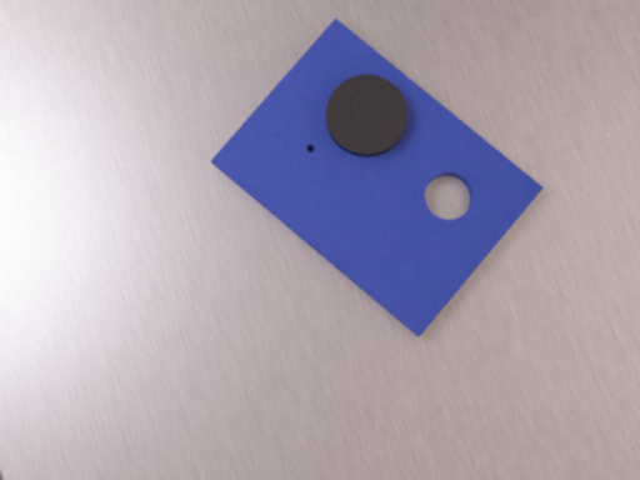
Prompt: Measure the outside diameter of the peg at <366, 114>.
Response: 42 millimetres

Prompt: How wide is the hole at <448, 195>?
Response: 24 millimetres

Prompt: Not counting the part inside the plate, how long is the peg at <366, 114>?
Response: 7 millimetres

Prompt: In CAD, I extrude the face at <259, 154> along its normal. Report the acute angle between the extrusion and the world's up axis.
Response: 0°

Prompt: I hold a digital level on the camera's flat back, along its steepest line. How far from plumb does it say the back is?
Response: 83°

